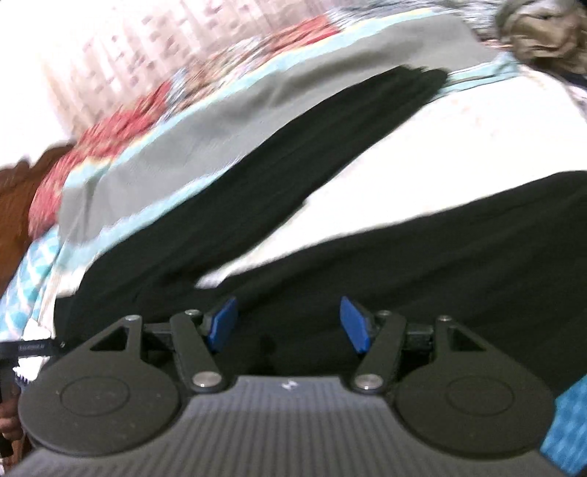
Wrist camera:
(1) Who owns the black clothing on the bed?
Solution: Can't tell from the photo
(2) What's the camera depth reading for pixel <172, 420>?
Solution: 4.2 centimetres.
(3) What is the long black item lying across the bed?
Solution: A pair of black pants
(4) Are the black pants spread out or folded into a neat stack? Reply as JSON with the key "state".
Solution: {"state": "spread out"}
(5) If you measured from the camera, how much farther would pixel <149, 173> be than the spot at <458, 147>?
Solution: 40.9 centimetres.
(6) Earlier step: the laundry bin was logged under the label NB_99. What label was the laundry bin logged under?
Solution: NB_99
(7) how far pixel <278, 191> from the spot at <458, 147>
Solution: 20.7 centimetres.
